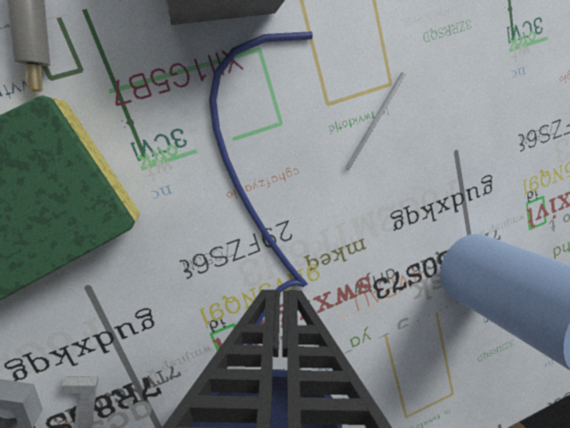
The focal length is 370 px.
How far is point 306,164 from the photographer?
0.636 feet

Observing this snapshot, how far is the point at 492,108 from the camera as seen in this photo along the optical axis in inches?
8.48

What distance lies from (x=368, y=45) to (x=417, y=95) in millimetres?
39

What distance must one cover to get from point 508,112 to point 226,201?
0.572ft

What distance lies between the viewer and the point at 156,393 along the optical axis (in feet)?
0.656

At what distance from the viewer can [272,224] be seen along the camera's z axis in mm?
196

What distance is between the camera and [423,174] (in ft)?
0.699

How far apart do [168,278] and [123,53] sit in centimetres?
10.8

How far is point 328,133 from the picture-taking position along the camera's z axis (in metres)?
0.193

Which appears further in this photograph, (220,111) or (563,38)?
(563,38)

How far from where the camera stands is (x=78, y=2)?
6.05 inches

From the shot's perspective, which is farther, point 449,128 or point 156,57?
point 449,128

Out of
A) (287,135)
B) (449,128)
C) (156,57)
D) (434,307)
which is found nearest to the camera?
(156,57)

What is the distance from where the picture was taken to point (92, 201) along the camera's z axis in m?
0.148

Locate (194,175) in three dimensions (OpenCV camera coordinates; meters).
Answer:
(-0.044, -0.019, 0.181)

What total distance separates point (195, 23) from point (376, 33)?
90 millimetres

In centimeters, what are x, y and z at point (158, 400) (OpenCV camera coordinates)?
(-6.9, 10.2, 20.1)
